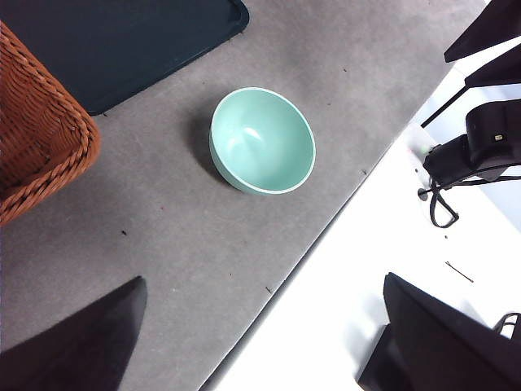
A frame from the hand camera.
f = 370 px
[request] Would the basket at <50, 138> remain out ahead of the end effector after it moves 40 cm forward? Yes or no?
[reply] No.
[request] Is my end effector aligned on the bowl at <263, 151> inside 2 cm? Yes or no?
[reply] No.
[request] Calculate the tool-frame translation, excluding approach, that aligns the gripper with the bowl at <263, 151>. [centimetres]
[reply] Left by 0.5 cm, down by 3.4 cm.
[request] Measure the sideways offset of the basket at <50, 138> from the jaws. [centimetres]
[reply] Left by 18.9 cm.
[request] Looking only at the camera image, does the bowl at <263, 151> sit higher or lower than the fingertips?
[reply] Higher.
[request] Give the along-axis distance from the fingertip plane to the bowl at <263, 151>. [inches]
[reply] 13.0 in.
